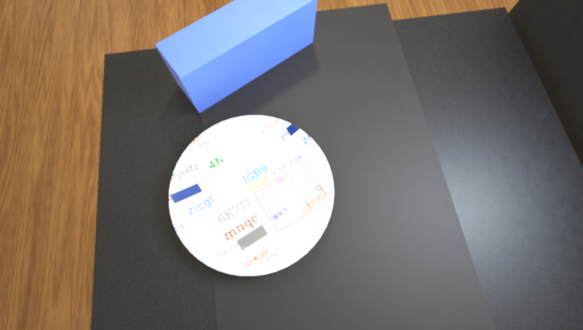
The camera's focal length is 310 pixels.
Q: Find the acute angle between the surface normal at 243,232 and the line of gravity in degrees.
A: about 0°
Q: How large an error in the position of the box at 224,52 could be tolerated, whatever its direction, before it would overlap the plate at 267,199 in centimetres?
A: about 4.1 cm
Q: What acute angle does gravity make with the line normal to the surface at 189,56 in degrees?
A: about 0°
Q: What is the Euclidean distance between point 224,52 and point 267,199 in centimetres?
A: about 20.2 cm
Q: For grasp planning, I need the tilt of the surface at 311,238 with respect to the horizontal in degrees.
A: about 27°
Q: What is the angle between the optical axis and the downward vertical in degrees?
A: about 19°
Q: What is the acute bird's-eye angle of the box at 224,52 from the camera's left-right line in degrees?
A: about 37°
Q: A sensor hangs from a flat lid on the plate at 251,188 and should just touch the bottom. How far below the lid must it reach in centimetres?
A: about 1.6 cm
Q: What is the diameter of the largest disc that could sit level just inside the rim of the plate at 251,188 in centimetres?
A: about 21.8 cm
